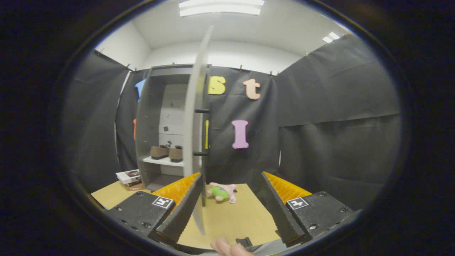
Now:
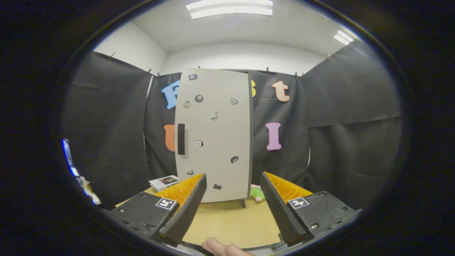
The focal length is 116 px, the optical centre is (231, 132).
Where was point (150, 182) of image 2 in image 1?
[117, 174]
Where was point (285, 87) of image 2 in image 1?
[257, 85]
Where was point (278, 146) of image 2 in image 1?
[245, 145]
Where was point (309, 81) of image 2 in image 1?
[283, 79]
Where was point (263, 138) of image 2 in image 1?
[229, 136]
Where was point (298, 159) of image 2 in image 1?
[267, 159]
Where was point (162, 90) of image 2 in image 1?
[136, 85]
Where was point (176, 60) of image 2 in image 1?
[156, 56]
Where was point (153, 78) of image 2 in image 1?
[130, 73]
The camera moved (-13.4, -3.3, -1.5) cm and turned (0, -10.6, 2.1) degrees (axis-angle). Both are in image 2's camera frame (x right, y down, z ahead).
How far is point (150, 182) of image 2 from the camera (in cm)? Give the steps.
Match in image 1: (117, 174)
Lens distortion: too large to triangulate
Depth by eye ≈ 64.9 cm
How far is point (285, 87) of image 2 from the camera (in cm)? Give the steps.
Match in image 1: (257, 85)
Lens distortion: too large to triangulate
Depth by eye ≈ 114.4 cm
